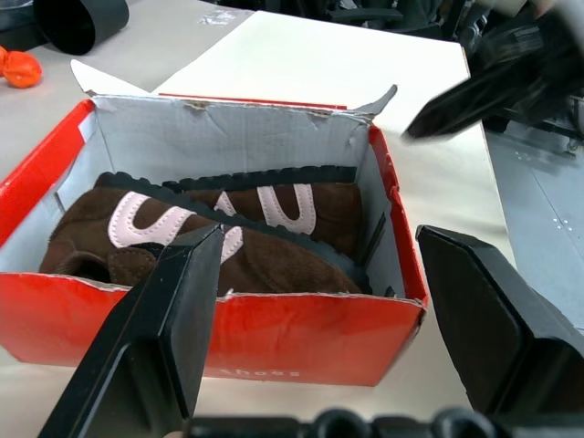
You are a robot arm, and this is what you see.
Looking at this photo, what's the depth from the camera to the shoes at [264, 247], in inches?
approx. 7.3 inches

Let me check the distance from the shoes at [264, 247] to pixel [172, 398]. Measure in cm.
approx. 12.2 centimeters

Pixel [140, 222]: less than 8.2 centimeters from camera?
no

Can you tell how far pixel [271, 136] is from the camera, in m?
approx. 0.239 meters

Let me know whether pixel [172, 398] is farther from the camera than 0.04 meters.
yes

